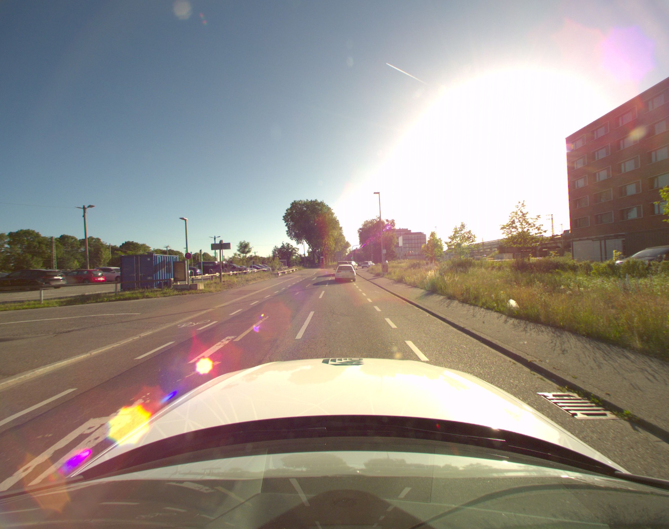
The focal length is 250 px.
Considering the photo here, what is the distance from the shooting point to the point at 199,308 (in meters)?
10.8

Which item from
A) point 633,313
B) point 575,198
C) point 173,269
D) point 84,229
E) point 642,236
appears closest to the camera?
point 633,313

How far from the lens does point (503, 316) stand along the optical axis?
21.8 ft

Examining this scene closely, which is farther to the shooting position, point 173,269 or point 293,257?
point 293,257

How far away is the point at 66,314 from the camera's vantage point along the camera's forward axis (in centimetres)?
931

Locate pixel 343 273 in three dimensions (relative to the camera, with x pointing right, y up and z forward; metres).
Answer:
(0.34, -0.81, 20.66)

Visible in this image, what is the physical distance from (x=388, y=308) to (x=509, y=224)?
15323 millimetres

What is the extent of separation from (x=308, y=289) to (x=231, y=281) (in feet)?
29.4

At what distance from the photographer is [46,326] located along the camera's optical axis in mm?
7636

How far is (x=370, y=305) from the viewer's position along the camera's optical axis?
9.21 meters

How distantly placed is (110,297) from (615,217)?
53379mm

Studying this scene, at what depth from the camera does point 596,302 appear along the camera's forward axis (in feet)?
19.9

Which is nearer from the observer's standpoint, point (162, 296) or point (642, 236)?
point (162, 296)

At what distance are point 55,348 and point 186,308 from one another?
530 cm

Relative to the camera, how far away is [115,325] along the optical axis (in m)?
7.72

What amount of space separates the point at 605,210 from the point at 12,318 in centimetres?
5548

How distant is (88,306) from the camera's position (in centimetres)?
1145

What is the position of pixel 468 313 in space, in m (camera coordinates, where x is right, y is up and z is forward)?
(3.70, -1.45, 7.19)

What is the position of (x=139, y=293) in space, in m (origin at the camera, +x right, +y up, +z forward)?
(-11.16, -1.66, 13.97)

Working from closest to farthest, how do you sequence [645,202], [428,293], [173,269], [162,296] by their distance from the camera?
[428,293], [162,296], [173,269], [645,202]

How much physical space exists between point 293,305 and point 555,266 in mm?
17201

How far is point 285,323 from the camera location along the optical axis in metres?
6.63

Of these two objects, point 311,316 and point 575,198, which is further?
point 575,198
